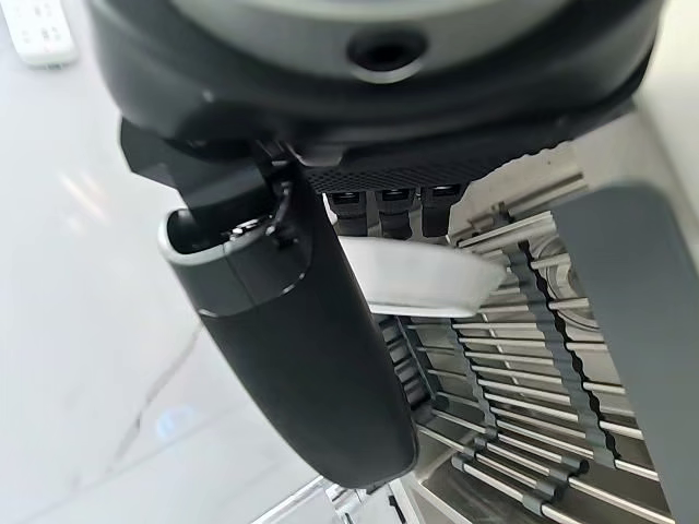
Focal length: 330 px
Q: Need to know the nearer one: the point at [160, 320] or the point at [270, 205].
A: the point at [270, 205]
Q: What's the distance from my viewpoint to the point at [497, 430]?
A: 312 mm
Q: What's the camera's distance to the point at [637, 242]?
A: 105 mm
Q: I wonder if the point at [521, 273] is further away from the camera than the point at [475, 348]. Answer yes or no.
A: no
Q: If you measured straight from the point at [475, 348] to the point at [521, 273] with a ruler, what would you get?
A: 111 mm
